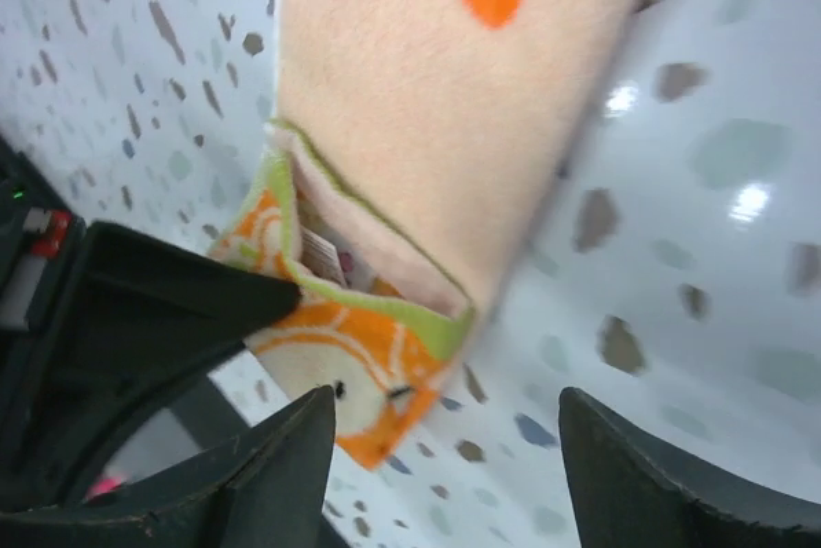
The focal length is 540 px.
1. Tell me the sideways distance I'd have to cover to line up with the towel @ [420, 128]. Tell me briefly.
About 0.9 cm left, I think.
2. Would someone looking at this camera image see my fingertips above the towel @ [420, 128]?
No.
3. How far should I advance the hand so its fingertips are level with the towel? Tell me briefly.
Roughly 8.4 cm.
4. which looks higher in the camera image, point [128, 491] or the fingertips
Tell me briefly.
The fingertips are higher in the camera image.
